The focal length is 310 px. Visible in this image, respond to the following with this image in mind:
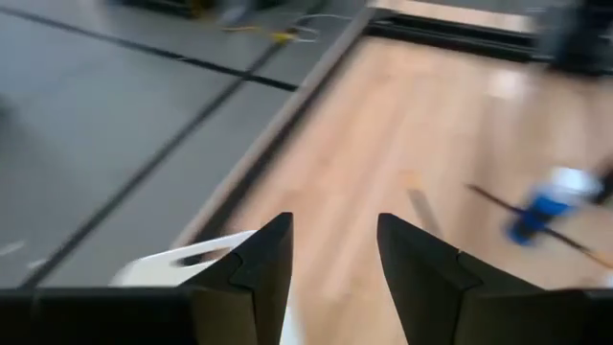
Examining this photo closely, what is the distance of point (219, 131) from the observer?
5.612 feet

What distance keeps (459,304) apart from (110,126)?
6.946ft

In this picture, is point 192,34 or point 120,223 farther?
point 192,34

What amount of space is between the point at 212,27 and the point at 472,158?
8.432ft

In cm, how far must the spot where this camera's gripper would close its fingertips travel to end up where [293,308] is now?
23.1

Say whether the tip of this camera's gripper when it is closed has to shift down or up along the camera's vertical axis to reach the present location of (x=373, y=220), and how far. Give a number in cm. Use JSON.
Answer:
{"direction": "down", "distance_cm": 3.5}

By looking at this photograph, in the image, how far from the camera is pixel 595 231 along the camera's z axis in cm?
34.2

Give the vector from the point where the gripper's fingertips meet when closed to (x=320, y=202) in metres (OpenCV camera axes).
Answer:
(0.004, 0.015, 0.277)

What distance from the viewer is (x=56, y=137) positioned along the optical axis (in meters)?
1.759

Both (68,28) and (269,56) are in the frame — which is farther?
(68,28)

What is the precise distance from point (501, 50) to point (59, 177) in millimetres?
1923

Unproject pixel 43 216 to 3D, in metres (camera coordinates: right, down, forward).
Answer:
(-1.230, 0.189, 1.421)

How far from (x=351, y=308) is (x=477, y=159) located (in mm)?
264

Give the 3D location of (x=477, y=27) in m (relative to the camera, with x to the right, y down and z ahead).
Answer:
(0.327, -0.288, 0.597)

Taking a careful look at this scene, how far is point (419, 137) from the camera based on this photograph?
446 millimetres

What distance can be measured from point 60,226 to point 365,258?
1.581m

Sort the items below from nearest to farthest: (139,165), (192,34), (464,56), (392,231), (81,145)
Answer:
(392,231) < (464,56) < (139,165) < (81,145) < (192,34)

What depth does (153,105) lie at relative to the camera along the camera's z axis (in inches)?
74.33

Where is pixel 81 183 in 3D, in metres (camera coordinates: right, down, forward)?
(-1.135, 0.041, 1.534)

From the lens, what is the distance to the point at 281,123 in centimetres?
45.8

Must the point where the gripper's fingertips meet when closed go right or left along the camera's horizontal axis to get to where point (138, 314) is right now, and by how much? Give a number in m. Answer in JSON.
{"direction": "left", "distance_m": 0.030}

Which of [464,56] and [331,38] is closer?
[464,56]

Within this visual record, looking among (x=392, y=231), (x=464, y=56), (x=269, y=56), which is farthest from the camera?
(x=269, y=56)

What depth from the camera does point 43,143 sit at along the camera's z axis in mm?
1736

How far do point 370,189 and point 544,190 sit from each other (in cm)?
17.9

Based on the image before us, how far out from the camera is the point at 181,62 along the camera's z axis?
2176 millimetres

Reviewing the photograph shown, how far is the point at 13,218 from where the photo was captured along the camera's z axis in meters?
1.421
